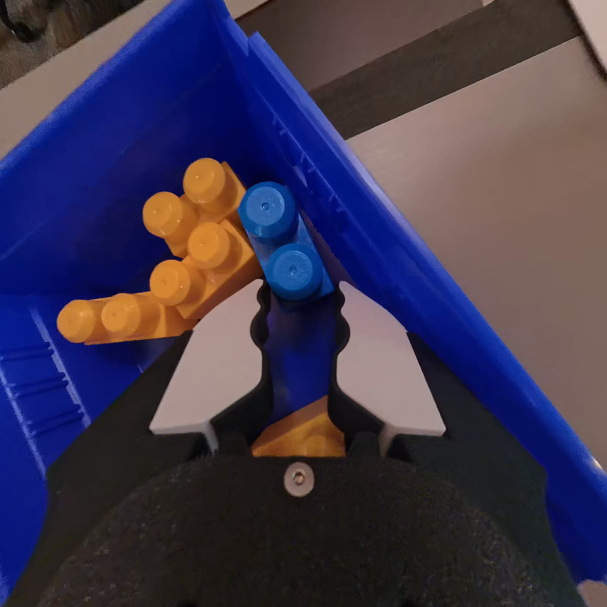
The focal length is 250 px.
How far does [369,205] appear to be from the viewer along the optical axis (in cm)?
8.9

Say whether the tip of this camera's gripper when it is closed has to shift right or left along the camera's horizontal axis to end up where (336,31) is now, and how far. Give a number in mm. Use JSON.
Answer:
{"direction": "right", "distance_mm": 26}

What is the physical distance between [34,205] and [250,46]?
132 millimetres

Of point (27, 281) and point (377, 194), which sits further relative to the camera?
point (27, 281)

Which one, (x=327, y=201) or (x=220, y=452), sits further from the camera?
(x=327, y=201)

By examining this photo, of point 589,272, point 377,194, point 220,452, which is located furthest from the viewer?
point 589,272

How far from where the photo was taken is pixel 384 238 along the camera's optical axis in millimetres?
95

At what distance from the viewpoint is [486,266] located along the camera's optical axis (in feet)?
0.56

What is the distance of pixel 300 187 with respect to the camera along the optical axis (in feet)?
0.50

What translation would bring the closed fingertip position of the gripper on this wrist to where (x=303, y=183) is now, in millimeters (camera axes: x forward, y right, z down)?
(-2, 1, -58)

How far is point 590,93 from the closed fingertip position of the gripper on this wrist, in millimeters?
223

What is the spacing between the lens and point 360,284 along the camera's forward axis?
0.548 feet

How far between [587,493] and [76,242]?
0.26m

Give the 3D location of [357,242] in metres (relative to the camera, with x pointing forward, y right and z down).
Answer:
(0.122, 0.026, -0.029)

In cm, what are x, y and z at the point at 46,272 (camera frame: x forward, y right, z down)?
(16.7, -16.9, -2.0)

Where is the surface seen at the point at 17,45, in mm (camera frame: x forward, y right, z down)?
(1222, -1370, -1237)

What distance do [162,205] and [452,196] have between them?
0.19 metres

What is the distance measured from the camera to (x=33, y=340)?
0.527 feet

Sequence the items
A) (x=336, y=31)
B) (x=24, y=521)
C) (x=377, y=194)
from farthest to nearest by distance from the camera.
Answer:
(x=336, y=31) → (x=24, y=521) → (x=377, y=194)

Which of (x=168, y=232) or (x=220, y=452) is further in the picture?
(x=168, y=232)

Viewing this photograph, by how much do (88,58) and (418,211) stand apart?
33.1 cm

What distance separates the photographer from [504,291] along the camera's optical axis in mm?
167

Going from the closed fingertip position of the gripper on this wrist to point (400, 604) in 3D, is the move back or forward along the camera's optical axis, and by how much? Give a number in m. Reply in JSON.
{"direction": "back", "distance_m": 0.107}

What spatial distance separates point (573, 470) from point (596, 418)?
129 millimetres

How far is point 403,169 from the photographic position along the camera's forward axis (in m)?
0.18

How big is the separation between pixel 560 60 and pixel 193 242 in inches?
10.29

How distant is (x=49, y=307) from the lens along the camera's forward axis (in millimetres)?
179
